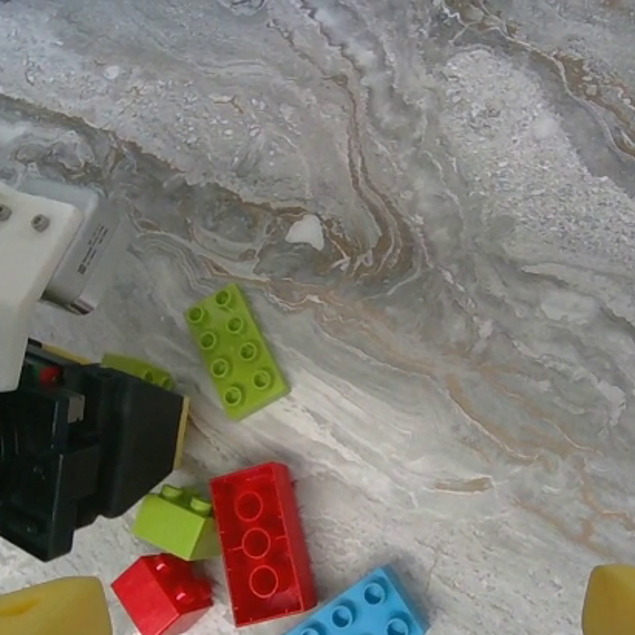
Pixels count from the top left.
Relative to the photo, should the blue brick at pixel (x=362, y=629) be pushed down or up so it arrives at the lime brick at pixel (x=246, y=374)? -> Up
Which way along the image's horizontal axis does the lime brick at pixel (x=246, y=374) need to go to meet the blue brick at pixel (x=362, y=629)? Reply with left or right. -> Right
